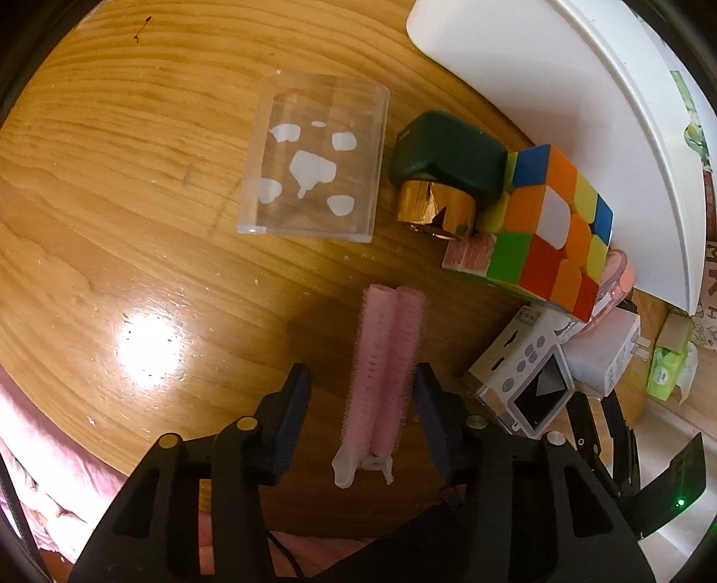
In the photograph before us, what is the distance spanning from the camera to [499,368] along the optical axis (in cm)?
12.1

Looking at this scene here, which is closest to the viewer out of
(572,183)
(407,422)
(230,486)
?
(230,486)

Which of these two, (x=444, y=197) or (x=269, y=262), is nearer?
(x=444, y=197)

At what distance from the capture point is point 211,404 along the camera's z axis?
12.0 centimetres

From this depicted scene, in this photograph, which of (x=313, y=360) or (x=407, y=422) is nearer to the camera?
(x=313, y=360)

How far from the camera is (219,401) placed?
12.0 centimetres

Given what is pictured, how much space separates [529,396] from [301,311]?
0.443 ft

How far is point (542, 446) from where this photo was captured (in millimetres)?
61

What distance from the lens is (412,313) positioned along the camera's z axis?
10.6 centimetres

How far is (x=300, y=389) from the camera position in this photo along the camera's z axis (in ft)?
0.327

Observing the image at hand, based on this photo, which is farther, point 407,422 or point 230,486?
point 407,422

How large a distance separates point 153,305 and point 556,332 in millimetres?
216

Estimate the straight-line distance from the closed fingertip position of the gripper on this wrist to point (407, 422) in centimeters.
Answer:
4.8

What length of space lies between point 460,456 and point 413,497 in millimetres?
151

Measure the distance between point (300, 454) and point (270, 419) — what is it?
80 mm

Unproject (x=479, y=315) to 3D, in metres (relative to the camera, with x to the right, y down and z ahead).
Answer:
(0.065, 0.008, 0.139)

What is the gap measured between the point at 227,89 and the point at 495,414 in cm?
21.1

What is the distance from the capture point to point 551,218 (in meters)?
0.072

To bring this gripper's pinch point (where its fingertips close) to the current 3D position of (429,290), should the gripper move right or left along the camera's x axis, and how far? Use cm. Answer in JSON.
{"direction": "right", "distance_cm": 3.4}

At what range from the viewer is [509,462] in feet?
0.180

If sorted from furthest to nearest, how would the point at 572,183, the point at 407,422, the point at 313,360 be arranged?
the point at 407,422
the point at 313,360
the point at 572,183

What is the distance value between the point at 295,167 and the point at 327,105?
0.109ft

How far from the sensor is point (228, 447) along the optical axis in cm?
6.2

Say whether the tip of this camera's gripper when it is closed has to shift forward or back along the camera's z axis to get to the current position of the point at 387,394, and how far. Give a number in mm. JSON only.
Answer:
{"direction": "back", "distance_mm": 18}

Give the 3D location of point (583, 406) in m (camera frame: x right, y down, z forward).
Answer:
(0.161, 0.077, 0.138)

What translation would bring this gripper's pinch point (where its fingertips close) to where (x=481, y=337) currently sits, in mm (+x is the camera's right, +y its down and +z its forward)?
(69, -14, 12)

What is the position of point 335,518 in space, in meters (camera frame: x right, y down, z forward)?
(-0.018, 0.164, 0.159)
